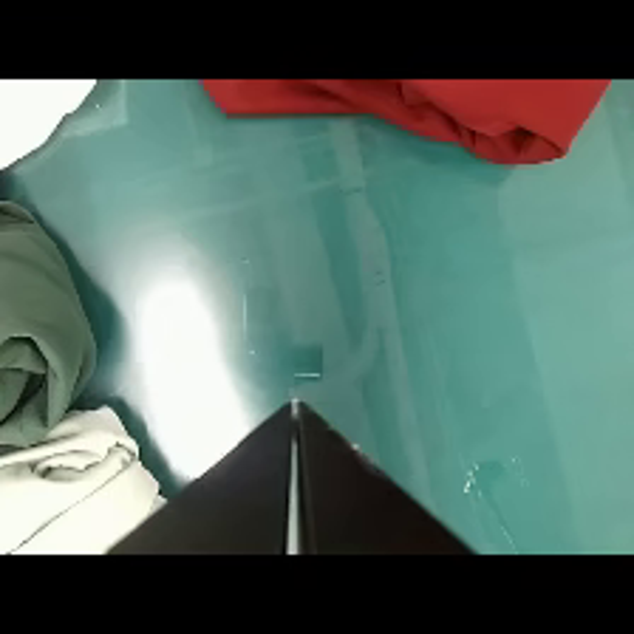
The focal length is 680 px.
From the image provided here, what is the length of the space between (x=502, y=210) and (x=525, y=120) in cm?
6.7

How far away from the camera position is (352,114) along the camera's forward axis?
0.437 m

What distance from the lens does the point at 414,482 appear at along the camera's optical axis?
1.423ft

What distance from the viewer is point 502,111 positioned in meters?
0.390

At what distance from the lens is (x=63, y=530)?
370 millimetres

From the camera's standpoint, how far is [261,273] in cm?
43.6

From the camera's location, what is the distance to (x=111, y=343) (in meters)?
0.431

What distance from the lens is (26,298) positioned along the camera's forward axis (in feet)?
1.124

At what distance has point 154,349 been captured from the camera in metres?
0.432

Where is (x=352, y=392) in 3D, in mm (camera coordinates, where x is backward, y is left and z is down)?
(-435, -36, 41)

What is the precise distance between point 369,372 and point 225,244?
12.3 centimetres

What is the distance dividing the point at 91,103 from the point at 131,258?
0.103 m

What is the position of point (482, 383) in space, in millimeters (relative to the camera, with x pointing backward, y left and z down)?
(-437, -120, 36)

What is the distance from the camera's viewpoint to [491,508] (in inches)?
17.14

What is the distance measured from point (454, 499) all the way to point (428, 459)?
30 millimetres

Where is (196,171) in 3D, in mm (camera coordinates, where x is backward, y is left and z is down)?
(-435, 63, -100)

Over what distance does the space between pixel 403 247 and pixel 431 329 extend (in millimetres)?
56

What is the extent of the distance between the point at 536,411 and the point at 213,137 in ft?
0.894
